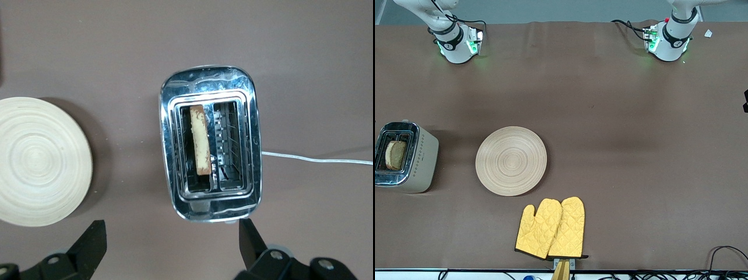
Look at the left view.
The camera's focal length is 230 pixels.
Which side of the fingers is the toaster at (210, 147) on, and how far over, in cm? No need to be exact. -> right: 5
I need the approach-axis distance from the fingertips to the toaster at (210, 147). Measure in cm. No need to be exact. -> 20
